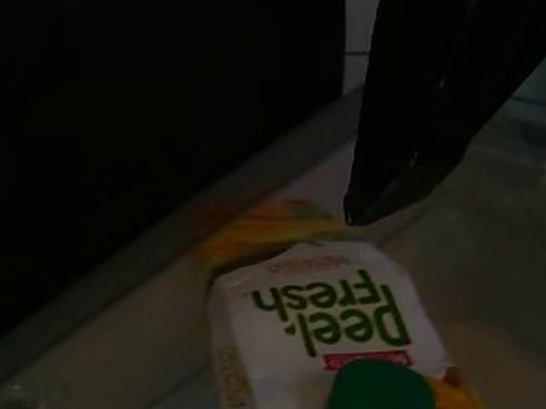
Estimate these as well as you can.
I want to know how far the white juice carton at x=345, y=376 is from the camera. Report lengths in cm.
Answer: 15.5 centimetres
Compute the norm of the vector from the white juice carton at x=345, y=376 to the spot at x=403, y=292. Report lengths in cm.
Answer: 4.0 centimetres
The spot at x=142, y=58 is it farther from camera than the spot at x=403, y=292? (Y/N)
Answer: Y
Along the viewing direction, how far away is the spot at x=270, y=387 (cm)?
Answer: 16.0 centimetres
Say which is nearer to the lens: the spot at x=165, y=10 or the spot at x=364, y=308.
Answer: the spot at x=364, y=308
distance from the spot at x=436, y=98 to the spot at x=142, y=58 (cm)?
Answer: 34.3 centimetres
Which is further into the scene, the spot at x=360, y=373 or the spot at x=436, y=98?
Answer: the spot at x=360, y=373
